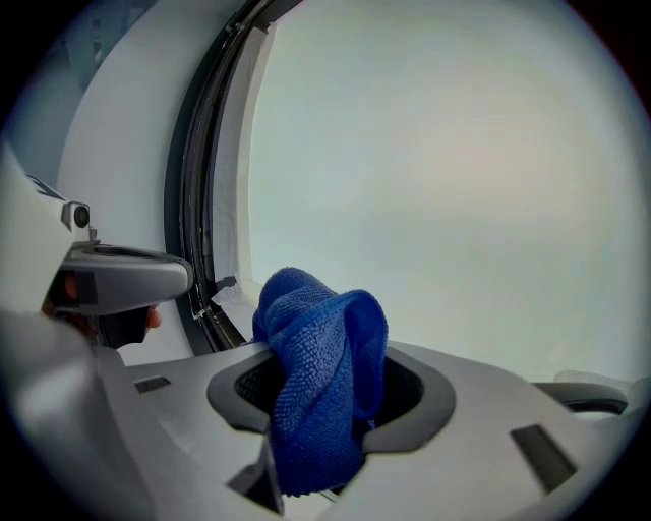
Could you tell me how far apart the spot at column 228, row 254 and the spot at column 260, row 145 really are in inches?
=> 7.8
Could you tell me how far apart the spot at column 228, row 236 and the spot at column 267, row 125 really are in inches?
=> 7.8
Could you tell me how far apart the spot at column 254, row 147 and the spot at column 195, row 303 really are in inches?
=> 11.6
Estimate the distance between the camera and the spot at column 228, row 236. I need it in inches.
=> 9.9
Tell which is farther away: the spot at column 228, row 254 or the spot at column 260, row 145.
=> spot at column 228, row 254
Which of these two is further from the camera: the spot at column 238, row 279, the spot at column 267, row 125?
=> spot at column 238, row 279
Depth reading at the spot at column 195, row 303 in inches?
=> 9.0
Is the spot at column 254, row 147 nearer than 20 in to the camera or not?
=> Yes
